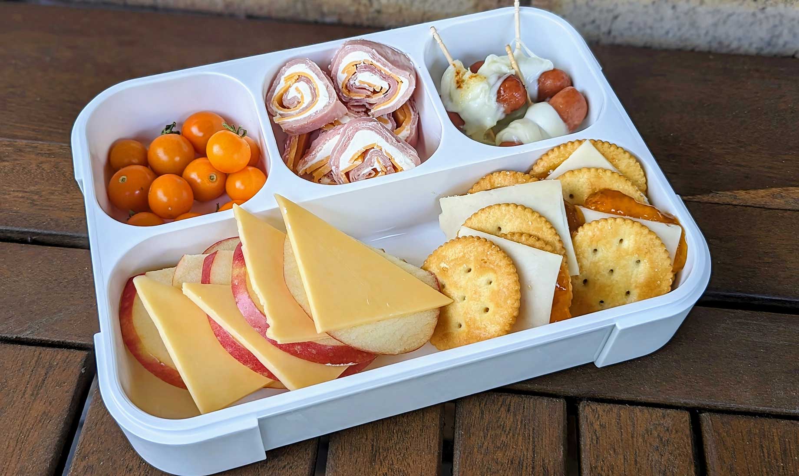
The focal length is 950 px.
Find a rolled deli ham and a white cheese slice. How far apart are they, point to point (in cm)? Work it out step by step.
Rolled deli ham: at (369, 152), depth ≈ 42.4 cm
White cheese slice: at (512, 195), depth ≈ 40.6 cm
Gap across the image ≈ 6.5 cm
Depth gap = 42.4 - 40.6 = 1.8 cm
Total distance = √(gap across the image² + depth gap²) = √(6.5² + 1.8²) = 6.7 cm
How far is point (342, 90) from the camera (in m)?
0.45
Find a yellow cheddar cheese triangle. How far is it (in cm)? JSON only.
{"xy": [350, 275], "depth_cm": 37.7}
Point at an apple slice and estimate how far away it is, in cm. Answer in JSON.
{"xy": [377, 330], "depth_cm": 37.2}
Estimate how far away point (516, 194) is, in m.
0.41
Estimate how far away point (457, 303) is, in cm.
38.7
